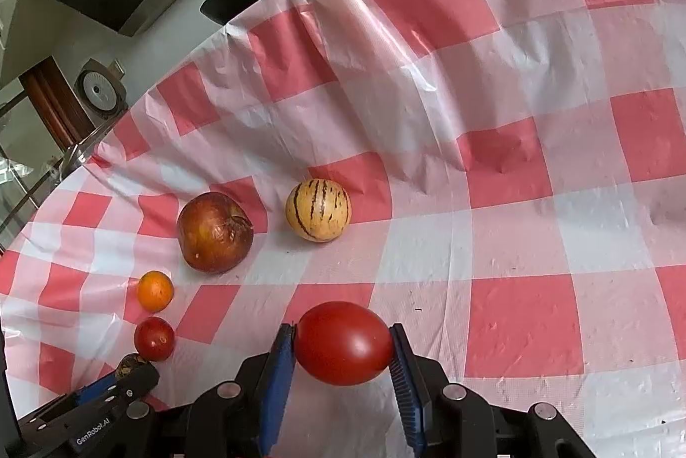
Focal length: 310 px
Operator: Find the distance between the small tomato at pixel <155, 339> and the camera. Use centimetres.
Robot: 20.0 centimetres.
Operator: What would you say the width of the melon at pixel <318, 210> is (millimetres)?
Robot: 46 millimetres.
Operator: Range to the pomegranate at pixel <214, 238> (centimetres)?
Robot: 22.4 centimetres.
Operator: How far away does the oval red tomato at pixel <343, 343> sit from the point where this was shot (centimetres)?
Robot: 9.9 centimetres.
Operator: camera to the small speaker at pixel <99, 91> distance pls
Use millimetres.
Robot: 773 millimetres.
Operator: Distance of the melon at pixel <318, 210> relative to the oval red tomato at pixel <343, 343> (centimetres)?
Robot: 11.8 centimetres.
